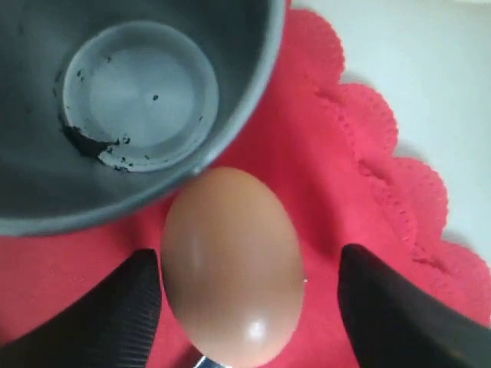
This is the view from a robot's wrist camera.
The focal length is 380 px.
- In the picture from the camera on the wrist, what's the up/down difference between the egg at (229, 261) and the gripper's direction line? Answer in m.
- Up: 0.017 meters.
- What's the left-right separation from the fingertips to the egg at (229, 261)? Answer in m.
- Left: 0.005 meters.
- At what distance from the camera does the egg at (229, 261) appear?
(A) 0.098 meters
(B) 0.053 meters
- A
